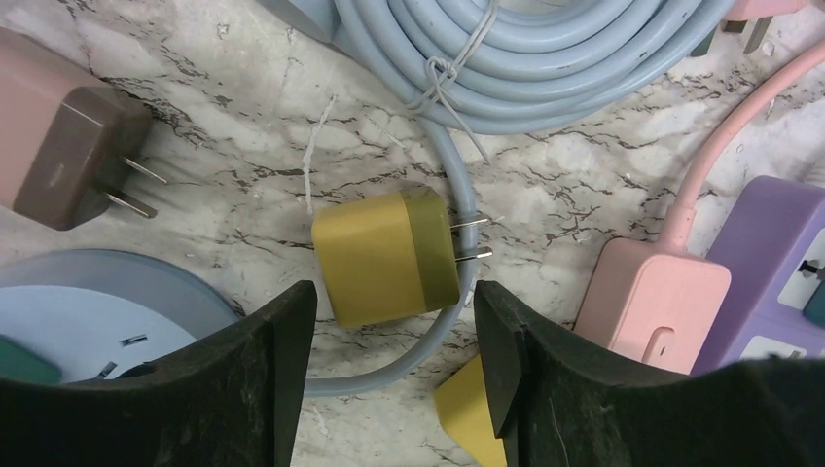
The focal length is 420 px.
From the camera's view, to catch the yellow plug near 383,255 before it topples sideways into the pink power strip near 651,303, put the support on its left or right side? right
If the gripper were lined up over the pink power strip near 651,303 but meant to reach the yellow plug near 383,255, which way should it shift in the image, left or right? left
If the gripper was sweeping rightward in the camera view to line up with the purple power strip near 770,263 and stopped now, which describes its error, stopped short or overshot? stopped short
